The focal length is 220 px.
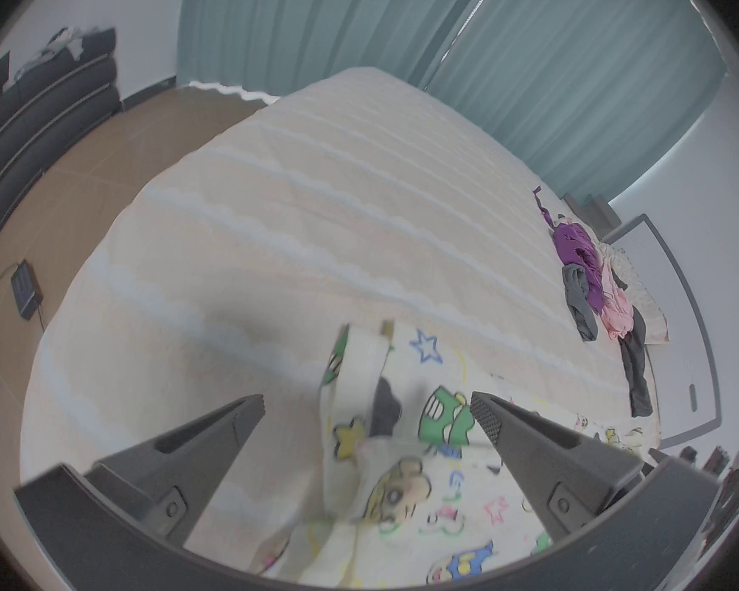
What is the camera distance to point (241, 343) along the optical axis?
0.112 m

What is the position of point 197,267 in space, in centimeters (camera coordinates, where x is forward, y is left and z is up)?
(11.8, 11.0, 1.8)

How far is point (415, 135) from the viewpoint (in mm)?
363

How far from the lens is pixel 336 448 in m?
0.100

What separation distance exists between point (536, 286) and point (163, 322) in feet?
1.340

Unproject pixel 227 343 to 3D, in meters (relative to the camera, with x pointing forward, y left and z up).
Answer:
(0.108, 0.079, -0.027)

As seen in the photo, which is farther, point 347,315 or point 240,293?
point 347,315

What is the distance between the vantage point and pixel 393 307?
6.42 inches

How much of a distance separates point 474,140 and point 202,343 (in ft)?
2.735

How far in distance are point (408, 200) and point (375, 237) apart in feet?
0.272

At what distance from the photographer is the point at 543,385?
0.193 m

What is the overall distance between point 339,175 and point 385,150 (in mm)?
118

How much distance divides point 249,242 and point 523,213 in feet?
1.727

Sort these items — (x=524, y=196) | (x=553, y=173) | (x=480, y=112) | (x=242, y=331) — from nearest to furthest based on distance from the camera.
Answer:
(x=242, y=331) → (x=524, y=196) → (x=480, y=112) → (x=553, y=173)

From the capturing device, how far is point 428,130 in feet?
1.382

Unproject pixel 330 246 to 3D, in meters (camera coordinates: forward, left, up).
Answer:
(0.166, 0.030, 0.038)

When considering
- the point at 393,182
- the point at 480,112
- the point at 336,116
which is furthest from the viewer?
the point at 480,112

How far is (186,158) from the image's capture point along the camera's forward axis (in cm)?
15.0

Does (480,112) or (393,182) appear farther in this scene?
(480,112)

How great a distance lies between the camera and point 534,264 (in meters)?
0.311

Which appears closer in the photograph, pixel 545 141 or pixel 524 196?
pixel 524 196

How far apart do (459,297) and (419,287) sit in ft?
0.146

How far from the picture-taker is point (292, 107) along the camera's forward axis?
0.256 metres
